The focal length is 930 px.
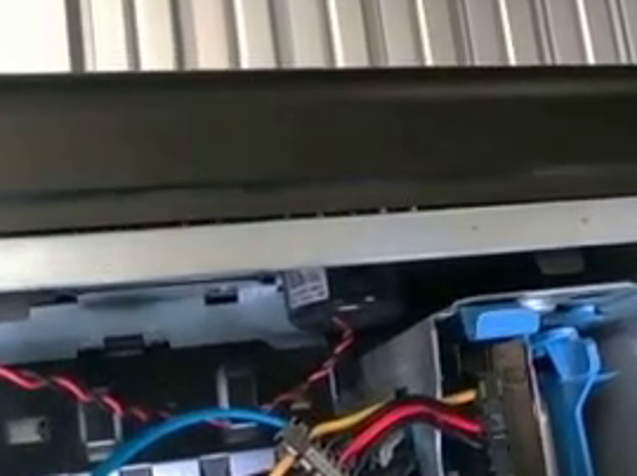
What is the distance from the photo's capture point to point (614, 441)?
25.7 cm

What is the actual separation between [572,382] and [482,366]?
1.50 inches

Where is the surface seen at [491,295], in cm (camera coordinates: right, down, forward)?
(4.4, 1.5, 23.0)

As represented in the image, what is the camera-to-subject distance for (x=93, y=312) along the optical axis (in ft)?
0.752

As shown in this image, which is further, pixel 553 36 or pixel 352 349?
pixel 553 36

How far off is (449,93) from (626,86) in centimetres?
4.7

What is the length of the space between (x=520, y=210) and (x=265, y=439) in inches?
3.79

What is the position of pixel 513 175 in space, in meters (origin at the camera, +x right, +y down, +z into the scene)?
(0.045, -0.014, 0.211)

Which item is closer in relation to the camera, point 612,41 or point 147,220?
point 147,220

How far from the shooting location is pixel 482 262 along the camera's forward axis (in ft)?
0.705

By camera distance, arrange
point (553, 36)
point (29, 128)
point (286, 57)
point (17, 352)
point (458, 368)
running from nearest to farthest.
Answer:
point (29, 128), point (458, 368), point (17, 352), point (286, 57), point (553, 36)

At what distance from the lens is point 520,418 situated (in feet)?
0.704

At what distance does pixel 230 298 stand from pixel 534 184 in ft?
0.290

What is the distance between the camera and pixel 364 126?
0.206m

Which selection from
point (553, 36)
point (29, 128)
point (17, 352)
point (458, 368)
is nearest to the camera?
point (29, 128)

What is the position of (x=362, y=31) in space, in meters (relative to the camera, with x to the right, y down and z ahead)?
(0.020, -0.089, 0.406)

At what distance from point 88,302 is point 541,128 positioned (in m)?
0.114

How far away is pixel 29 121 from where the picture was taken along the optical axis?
19.3 centimetres

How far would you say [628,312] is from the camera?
24.8 centimetres

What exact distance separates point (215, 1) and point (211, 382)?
20.1 centimetres

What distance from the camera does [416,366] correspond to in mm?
226

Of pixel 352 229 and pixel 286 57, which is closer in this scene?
pixel 352 229

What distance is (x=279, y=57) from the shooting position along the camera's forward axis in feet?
1.311
